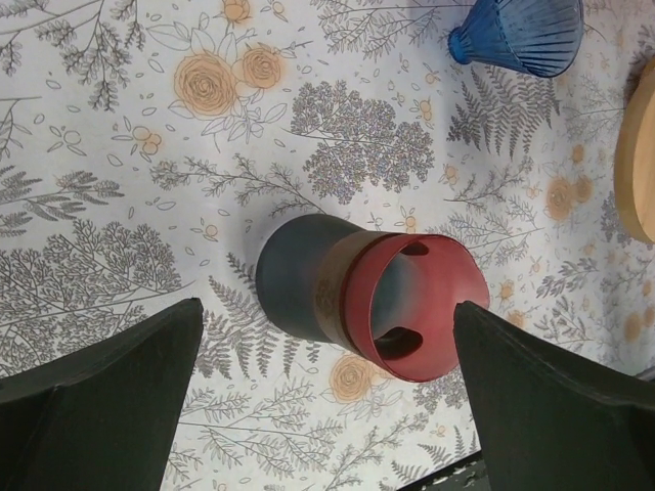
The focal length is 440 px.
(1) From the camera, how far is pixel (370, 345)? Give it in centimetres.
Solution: about 20.1 cm
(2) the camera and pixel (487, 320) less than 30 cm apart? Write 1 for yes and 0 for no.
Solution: 1
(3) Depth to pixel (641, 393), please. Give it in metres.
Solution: about 0.070 m
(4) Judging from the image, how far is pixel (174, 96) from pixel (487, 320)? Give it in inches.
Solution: about 9.3 in
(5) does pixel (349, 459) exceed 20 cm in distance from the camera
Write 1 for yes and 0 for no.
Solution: 1
